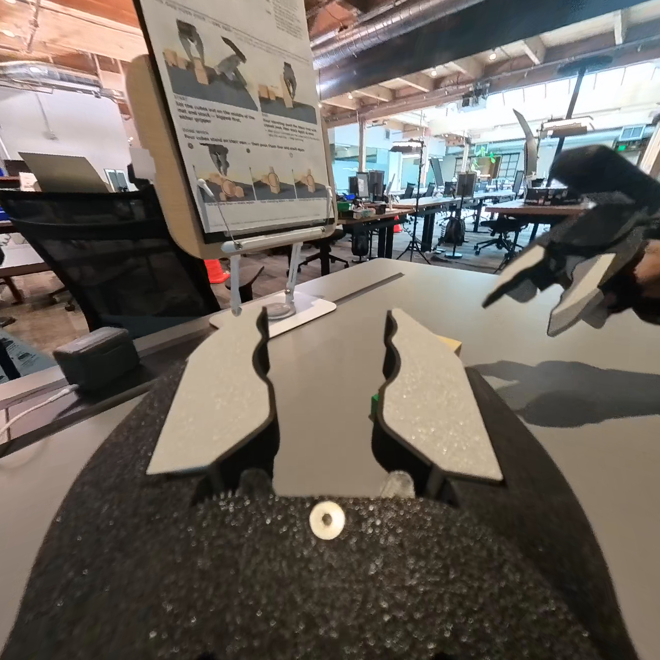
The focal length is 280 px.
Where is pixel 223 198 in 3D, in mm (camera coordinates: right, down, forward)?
(-153, -189, 398)

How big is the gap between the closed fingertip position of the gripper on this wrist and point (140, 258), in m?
0.822

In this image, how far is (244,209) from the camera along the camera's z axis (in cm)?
42.2

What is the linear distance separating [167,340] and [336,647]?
0.525 m

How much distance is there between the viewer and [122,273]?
2.626 feet

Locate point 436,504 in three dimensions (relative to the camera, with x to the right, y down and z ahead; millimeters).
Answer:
(20, 33, 52)

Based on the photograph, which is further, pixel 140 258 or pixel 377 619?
pixel 140 258

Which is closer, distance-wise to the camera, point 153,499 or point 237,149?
point 153,499

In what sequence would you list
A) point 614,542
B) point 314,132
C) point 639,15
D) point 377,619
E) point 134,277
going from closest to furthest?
point 377,619, point 614,542, point 314,132, point 134,277, point 639,15

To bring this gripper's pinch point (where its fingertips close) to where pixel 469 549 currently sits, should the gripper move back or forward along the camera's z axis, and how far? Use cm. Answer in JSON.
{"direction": "back", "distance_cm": 9.7}

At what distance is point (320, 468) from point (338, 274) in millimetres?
643

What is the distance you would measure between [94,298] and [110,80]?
673.6 cm

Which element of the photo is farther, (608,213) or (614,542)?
(608,213)

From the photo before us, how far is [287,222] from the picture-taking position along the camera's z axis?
484mm

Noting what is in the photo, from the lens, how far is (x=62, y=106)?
16.217 feet

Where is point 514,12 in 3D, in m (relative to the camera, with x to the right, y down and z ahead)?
(2.062, -3.560, 3.102)

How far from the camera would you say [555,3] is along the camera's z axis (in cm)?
293.5

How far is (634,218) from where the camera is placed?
263 mm

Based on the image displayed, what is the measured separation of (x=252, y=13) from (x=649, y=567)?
726 millimetres

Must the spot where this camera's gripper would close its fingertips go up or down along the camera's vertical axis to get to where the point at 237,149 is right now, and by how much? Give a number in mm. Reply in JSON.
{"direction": "up", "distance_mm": 254}

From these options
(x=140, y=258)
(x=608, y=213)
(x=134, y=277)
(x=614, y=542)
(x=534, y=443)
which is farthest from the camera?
(x=134, y=277)

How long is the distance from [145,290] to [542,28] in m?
4.993

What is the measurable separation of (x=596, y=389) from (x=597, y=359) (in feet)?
0.290

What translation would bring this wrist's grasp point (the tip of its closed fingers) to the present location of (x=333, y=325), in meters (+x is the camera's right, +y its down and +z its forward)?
(0.007, 0.002, 0.374)

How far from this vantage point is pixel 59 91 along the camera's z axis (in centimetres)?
486.2

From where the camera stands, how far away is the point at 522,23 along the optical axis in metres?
3.146

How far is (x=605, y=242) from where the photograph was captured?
0.886 ft
